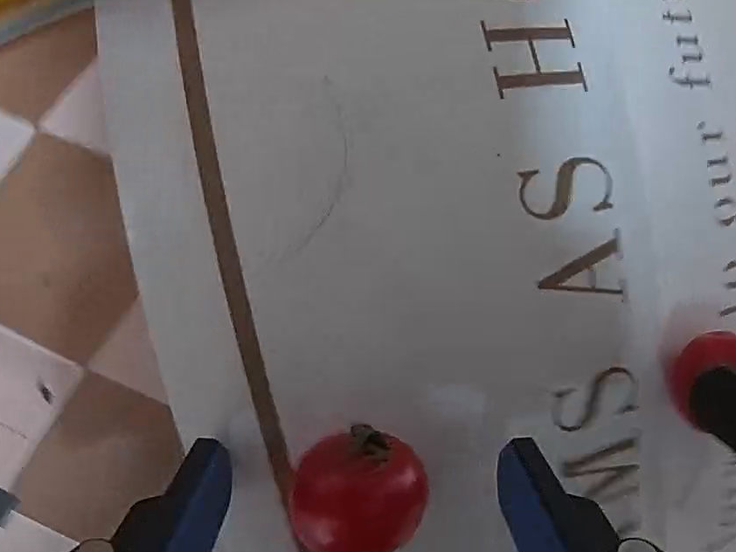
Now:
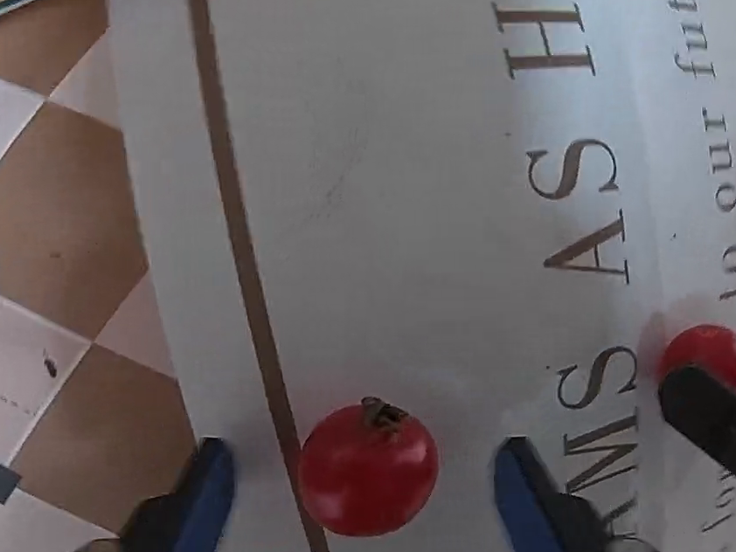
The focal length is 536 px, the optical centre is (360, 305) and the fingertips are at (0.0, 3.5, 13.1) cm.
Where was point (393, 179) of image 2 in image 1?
[379, 203]
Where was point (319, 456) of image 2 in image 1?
[309, 483]
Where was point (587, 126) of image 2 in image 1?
[580, 144]
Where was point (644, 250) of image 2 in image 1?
[641, 268]
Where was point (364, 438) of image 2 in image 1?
[353, 465]
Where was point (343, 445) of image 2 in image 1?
[333, 473]
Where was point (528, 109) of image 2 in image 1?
[519, 128]
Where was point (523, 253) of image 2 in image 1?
[517, 273]
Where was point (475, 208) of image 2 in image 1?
[463, 230]
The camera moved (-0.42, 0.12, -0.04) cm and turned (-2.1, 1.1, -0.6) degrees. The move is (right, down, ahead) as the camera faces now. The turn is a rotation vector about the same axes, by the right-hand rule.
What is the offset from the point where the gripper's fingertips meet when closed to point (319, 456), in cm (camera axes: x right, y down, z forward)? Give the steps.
Match in image 1: (309, 483)
Lens distortion: small
With the camera's turn undone = (309, 483) rotated by (2.1, -1.1, 0.6) degrees = (297, 461)
Disparity in x = 297 - 319 = -22 px
Pixels from centre = 297 - 360 = -63 px
Depth = (focal length * move right - pixels from centre * move ahead) / disparity = (536 * (-0.42) - (-63) * (-0.04)) / (-22) = (-225.12 - 2.52) / (-22) = -227.64 / (-22) = 10.3 cm
Right of the camera = (x - centre x) * depth / focal length = (319 - 360) * 10.3 / 536 = -0.8 cm
Down from the camera = (y - centre y) * depth / focal length = (456 - 305) * 10.3 / 536 = 2.9 cm
From the fingertips = (right, down, depth) - fingertips = (-0.8, 2.9, 10.3) - (0.0, 3.5, 13.1) = (-0.8, -0.6, -2.8) cm
Between the fingers? maybe
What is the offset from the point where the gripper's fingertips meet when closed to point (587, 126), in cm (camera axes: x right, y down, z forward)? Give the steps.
Match in image 1: (580, 144)
Lens distortion: too large to triangulate
Depth: about 12.2 cm
Right of the camera: about 5.8 cm
Down from the camera: about -4.6 cm
From the fingertips = (right, down, depth) - fingertips = (5.8, -4.6, 12.2) - (0.0, 3.5, 13.1) = (5.8, -8.1, -0.9) cm
Between the fingers? no
